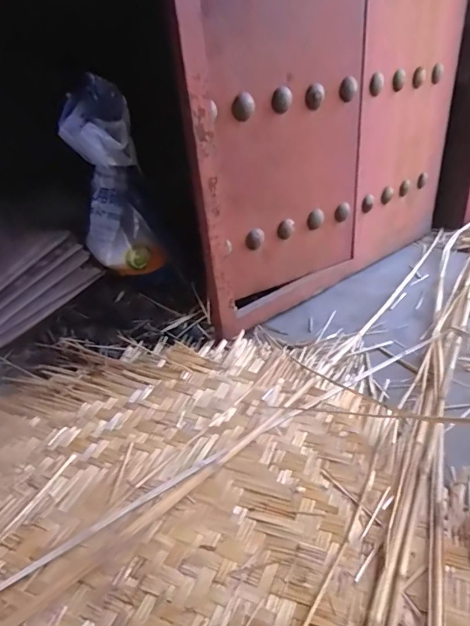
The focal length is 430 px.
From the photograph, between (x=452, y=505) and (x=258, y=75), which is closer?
(x=452, y=505)

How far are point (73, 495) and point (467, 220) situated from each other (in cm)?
179.6

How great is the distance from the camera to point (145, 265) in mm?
1360

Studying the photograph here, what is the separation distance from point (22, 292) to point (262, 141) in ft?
2.56

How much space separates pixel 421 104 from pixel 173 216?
0.93 m

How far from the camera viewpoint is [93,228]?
1264 millimetres

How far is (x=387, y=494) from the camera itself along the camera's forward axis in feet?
2.45

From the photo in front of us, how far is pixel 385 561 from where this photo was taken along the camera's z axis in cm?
62.8

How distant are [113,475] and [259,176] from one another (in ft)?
2.90

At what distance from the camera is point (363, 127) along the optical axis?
1.40 metres

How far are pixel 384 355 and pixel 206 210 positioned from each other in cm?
61.7

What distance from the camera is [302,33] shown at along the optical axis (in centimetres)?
116.8

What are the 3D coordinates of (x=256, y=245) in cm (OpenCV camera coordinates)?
(6.6, -19.7, 135.1)

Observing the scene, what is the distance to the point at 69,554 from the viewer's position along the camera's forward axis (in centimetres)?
72.4

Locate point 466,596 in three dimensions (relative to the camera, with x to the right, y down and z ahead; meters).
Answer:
(0.340, 0.418, 0.579)

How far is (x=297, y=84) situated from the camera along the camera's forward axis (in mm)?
1211

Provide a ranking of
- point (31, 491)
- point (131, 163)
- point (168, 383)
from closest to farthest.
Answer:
point (31, 491) → point (168, 383) → point (131, 163)

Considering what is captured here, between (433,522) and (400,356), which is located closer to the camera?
(433,522)

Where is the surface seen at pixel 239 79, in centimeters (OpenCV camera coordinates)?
(1.2, -55.8, 112.6)

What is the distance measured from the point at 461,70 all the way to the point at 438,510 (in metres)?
1.61

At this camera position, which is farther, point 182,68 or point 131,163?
point 131,163

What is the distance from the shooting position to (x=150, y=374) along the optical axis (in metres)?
1.13

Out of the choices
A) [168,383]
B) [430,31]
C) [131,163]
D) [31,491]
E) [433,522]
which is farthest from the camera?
[430,31]
